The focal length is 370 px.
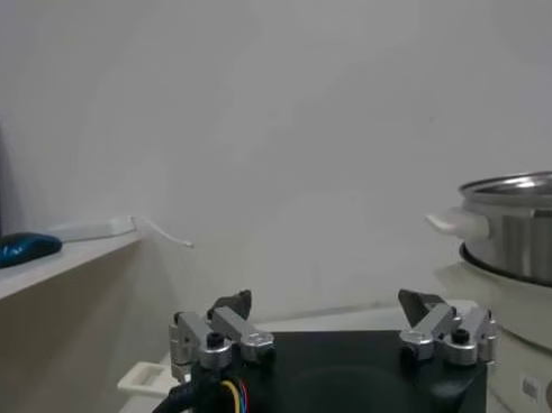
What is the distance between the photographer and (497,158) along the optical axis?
2.018ft

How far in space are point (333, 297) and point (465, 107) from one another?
1.358 feet

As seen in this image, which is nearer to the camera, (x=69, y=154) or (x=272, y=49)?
(x=272, y=49)

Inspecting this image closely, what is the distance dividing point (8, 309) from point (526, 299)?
87.4cm

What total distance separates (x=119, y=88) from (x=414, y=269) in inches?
24.52

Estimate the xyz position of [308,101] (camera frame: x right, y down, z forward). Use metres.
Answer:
(0.058, -0.183, 0.643)

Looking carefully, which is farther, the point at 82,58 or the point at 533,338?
the point at 82,58

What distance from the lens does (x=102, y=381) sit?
761 mm

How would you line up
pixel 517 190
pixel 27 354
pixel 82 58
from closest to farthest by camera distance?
pixel 517 190 < pixel 82 58 < pixel 27 354

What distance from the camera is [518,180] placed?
0.449 m

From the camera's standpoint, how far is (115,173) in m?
0.698

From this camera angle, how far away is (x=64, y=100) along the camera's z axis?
27.29 inches

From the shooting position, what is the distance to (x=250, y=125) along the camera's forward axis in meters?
0.660

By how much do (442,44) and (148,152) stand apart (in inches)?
21.48

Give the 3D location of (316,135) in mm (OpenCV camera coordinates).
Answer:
(72, -125, 648)

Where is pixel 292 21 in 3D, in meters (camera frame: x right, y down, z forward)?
(0.030, -0.315, 0.629)

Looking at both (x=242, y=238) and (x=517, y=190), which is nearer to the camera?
(x=517, y=190)

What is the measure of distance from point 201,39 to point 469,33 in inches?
17.97

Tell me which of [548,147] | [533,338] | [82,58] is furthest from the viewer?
[82,58]

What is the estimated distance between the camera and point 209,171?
0.678 meters

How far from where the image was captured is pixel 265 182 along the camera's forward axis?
669mm

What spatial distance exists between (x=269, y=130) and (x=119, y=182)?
0.291 metres

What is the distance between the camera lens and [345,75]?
24.78 inches
